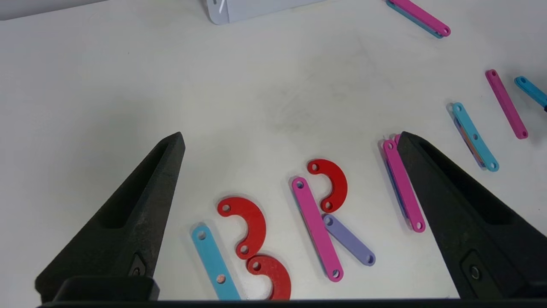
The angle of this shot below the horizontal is 71°.
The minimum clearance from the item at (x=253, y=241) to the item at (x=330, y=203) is 3.0 in.
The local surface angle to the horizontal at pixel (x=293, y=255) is 0°.
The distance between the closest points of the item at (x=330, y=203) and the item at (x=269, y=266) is 3.3 in.
